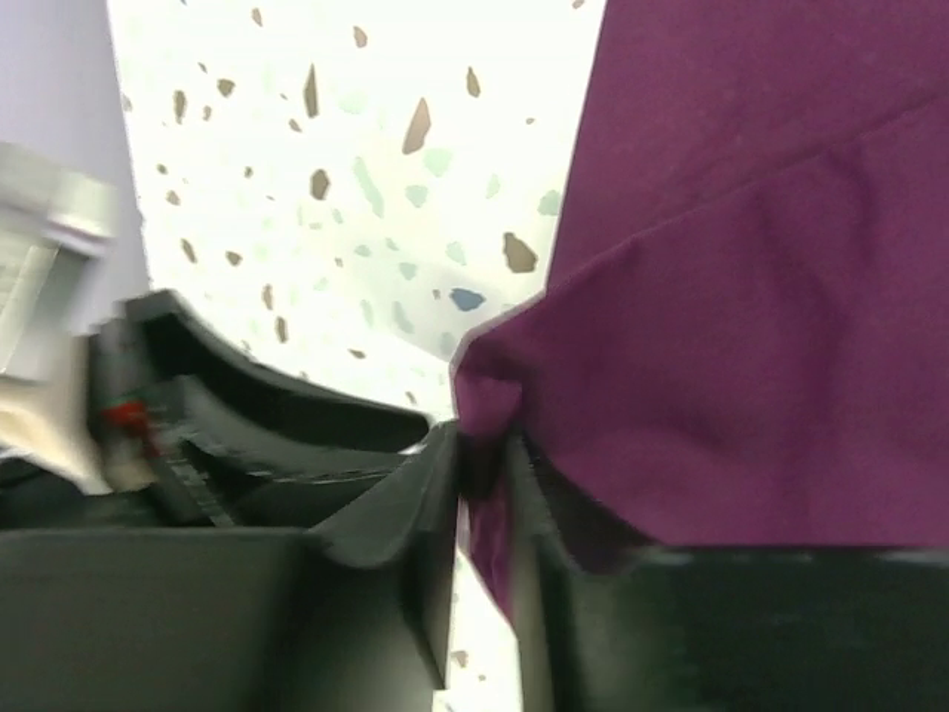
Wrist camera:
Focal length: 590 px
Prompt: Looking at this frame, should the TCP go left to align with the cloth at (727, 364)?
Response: no

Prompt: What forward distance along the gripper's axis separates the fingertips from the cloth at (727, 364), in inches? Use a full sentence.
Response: In the gripper's forward direction, the gap from the tips to the cloth at (727, 364) measures 1.3 in.

